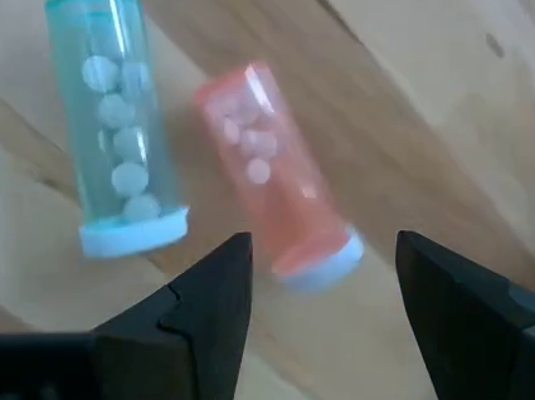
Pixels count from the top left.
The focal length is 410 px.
**Question:** If the white cap seen at (112, 239) were nudged slightly to the left in the image, would the gap between it and the pink bottle seen at (305, 235) in the photo shrink?
**Answer:** no

**Question:** To move the view from the pink bottle seen at (305, 235) over to the white cap seen at (112, 239), should the frame pan left or right?
**Answer:** left

